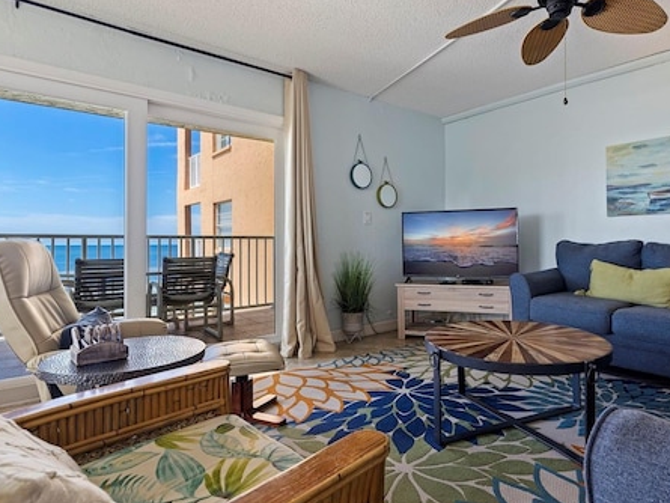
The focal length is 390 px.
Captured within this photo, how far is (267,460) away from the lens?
3.63 ft

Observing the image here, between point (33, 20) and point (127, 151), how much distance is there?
0.87 metres

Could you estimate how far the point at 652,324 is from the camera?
7.21 feet

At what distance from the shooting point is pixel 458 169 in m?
4.60

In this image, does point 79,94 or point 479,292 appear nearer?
point 79,94

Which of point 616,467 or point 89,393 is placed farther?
point 89,393

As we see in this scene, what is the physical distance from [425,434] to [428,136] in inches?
141

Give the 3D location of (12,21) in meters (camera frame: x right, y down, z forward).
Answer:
(-1.88, -1.37, 2.60)

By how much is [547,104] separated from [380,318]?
2.79 m

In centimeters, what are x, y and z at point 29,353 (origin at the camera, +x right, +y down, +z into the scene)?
(-131, 44, 195)

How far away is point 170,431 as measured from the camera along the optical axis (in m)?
1.31

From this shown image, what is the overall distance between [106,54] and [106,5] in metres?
0.34

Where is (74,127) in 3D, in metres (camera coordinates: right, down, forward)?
(-1.85, -0.91, 3.13)

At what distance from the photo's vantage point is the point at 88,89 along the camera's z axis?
283 centimetres

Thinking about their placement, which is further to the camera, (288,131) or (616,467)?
(288,131)

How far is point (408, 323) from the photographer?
429 centimetres

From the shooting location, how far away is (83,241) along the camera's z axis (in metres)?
3.87

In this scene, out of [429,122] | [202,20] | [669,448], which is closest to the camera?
[669,448]

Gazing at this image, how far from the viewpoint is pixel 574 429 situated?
186 centimetres

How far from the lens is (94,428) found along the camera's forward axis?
3.98 ft

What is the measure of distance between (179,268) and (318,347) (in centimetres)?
142

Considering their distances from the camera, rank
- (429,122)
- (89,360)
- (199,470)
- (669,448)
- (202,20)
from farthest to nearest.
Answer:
(429,122), (202,20), (89,360), (199,470), (669,448)

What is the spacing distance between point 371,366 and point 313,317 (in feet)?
2.49
